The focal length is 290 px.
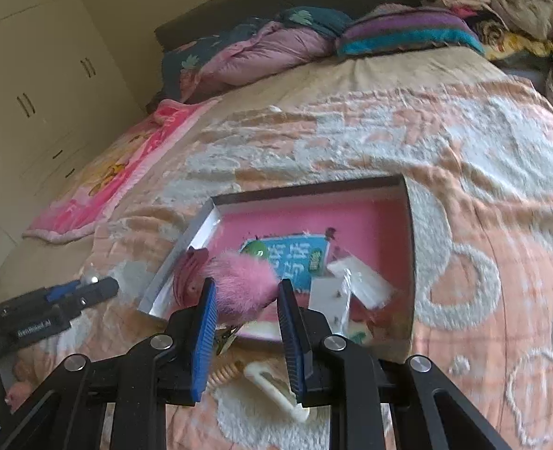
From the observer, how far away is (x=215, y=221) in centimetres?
46.2

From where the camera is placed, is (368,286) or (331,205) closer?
(368,286)

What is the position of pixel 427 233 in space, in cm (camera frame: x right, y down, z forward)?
(17.7, 1.1, 30.3)

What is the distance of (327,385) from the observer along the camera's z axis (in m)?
0.065

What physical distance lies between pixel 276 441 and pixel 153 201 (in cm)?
57.3

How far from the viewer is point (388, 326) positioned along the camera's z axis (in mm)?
242

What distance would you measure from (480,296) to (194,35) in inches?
95.83

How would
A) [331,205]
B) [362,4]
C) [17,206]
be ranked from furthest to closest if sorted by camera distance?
[17,206] → [362,4] → [331,205]

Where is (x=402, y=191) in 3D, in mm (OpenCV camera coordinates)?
(163, -42, 344)

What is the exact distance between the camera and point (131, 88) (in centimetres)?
252.3

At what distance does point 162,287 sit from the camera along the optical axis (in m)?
0.355

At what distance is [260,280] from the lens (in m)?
0.130

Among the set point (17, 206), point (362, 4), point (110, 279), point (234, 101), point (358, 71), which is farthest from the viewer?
point (17, 206)

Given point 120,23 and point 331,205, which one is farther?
point 120,23

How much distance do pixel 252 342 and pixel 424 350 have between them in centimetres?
15.7

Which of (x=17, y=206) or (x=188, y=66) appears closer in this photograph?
(x=188, y=66)

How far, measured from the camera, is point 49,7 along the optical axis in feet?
4.808

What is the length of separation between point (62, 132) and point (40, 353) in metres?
2.303

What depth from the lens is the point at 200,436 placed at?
0.714 ft

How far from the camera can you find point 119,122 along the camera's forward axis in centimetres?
243.4

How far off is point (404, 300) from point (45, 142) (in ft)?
8.503

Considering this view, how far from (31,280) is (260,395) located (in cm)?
76.5

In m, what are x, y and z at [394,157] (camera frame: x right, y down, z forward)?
(0.194, -0.106, 0.430)
